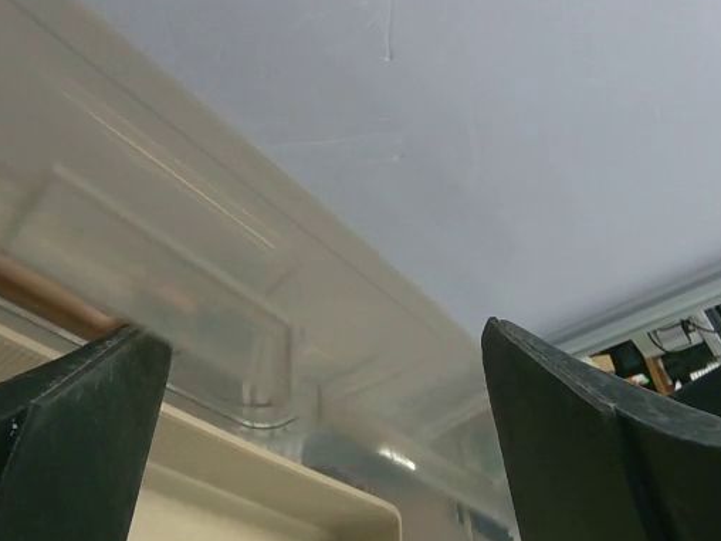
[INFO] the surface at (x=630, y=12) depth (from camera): 42 cm
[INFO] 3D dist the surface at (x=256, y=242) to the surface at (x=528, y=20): 32 cm
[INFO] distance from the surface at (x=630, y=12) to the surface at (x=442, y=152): 18 cm
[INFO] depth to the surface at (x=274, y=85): 45 cm
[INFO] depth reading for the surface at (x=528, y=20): 42 cm
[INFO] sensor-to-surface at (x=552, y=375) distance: 10 cm
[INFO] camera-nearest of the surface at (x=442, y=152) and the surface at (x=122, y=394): the surface at (x=122, y=394)
